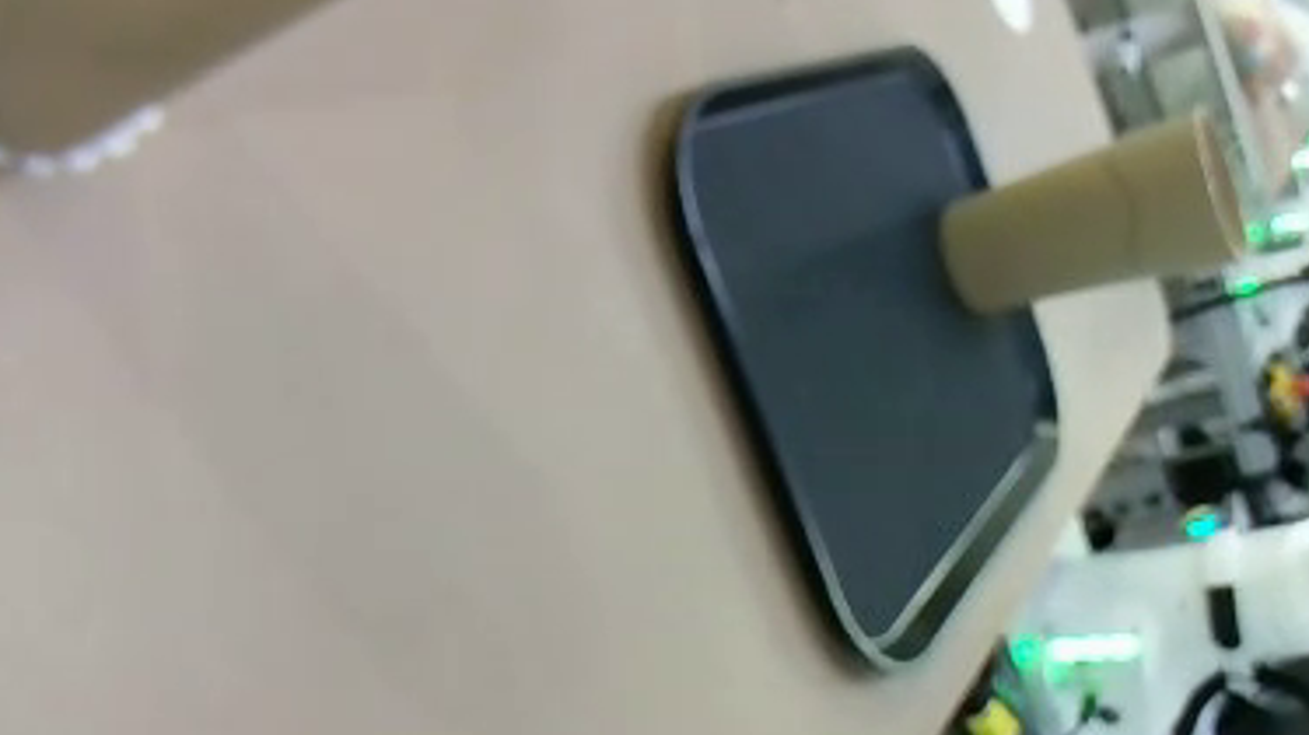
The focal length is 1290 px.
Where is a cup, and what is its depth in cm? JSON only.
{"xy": [1146, 204], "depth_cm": 63.7}
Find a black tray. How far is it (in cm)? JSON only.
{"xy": [897, 411], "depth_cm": 61.5}
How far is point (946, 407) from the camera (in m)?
0.666
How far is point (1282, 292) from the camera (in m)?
2.313
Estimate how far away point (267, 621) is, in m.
0.295
